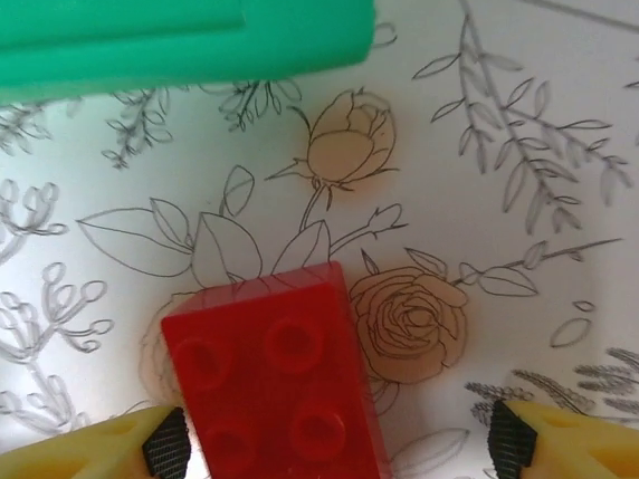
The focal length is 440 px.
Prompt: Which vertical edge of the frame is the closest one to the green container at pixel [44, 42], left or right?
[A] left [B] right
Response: A

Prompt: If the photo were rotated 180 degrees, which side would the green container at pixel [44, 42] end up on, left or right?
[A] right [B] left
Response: A

